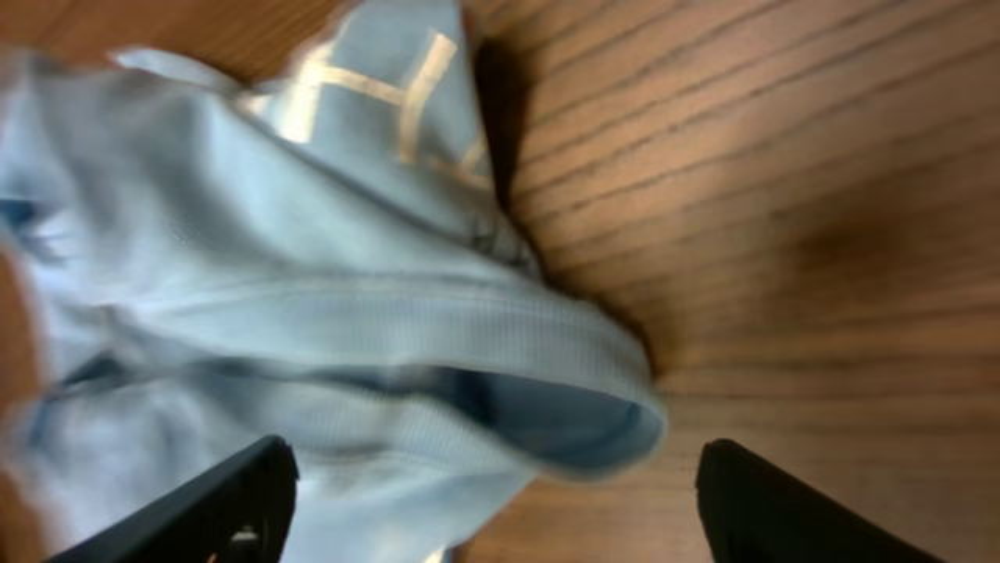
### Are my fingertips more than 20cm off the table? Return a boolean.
false

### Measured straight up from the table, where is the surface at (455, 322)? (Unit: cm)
4.5

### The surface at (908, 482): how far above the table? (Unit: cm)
0.0

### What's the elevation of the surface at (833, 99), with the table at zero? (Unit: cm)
0.0

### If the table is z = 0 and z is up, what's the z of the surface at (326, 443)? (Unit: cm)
5.9

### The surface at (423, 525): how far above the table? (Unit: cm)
3.7

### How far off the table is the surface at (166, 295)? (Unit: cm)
7.8

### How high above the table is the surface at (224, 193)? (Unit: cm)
6.8

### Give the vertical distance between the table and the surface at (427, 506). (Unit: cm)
3.8

